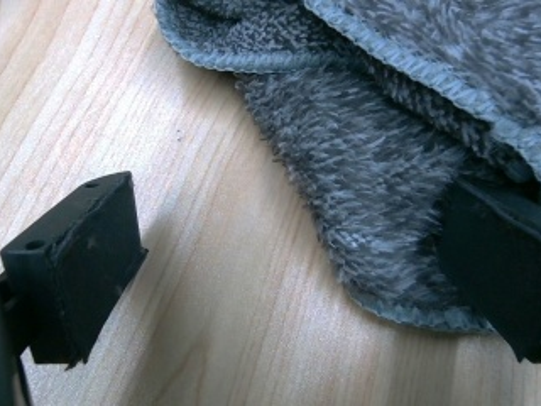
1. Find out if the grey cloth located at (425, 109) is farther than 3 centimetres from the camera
Yes.
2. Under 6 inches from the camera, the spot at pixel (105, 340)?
Yes.
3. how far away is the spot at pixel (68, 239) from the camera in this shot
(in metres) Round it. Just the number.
0.06
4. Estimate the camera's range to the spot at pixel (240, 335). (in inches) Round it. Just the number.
4
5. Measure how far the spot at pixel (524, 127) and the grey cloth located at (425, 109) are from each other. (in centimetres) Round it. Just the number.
2
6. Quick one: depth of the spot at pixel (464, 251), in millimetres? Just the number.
79
